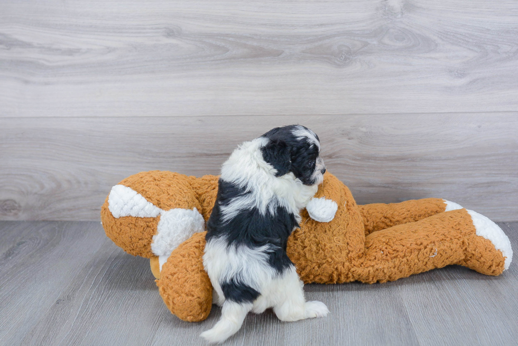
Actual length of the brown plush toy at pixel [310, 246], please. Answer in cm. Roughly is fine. 61 centimetres.
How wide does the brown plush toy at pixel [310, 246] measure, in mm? 162 millimetres.
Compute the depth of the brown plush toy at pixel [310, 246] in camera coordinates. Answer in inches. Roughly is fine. 33 inches.
